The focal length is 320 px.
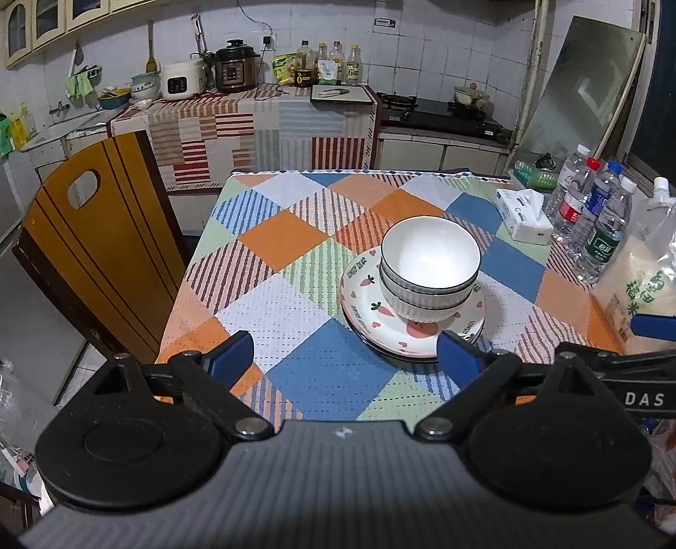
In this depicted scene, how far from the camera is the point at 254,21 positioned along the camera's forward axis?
1308 mm

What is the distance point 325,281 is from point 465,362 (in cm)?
38.6

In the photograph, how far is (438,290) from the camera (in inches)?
13.39

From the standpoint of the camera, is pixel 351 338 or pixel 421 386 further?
pixel 351 338

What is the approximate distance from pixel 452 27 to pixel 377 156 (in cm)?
98.6

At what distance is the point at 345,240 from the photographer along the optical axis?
567 mm

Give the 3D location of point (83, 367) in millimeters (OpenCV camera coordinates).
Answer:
(-1194, 488, 1033)

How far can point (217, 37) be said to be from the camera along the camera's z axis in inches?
52.51

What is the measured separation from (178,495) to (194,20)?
200.2 centimetres

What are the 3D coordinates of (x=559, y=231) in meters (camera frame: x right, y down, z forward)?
(0.501, -0.071, 0.598)

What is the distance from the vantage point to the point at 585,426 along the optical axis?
0.048m

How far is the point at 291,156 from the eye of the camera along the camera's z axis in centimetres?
145.9

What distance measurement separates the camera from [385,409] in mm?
339

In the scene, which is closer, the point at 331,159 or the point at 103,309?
the point at 103,309

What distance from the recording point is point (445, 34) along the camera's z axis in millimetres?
1423

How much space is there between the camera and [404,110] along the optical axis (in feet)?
4.728

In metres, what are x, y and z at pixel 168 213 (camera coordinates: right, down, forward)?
(-0.417, -0.117, 0.673)

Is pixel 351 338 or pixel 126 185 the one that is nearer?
pixel 351 338

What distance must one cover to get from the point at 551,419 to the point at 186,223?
1875mm

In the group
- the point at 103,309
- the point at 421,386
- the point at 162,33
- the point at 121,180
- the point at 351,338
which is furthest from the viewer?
the point at 162,33

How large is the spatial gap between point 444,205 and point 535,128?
0.853 m

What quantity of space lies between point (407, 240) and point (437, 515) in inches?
14.60

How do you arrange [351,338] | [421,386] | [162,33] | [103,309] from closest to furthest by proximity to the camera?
[421,386] < [351,338] < [103,309] < [162,33]
